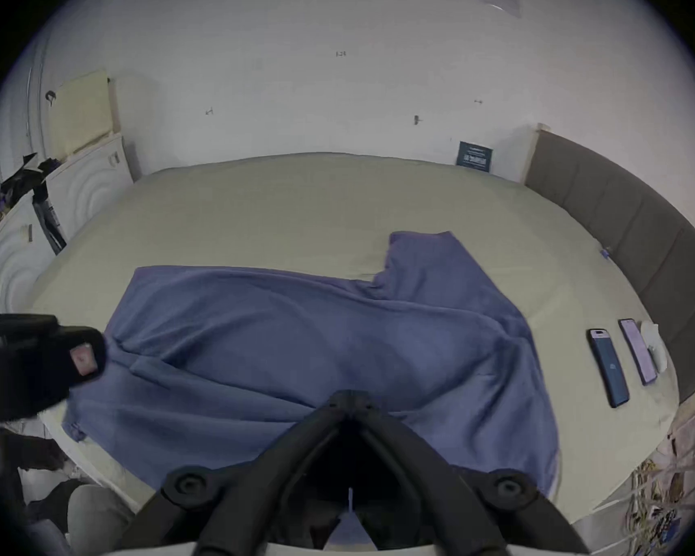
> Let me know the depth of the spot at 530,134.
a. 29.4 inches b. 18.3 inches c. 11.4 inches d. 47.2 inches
a
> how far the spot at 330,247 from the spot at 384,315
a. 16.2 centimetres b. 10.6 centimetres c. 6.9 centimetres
a
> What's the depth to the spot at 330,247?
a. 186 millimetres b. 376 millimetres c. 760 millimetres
b
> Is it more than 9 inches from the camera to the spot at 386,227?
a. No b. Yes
b
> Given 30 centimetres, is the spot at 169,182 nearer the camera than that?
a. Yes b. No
b
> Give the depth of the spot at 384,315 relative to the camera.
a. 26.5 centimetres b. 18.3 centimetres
a
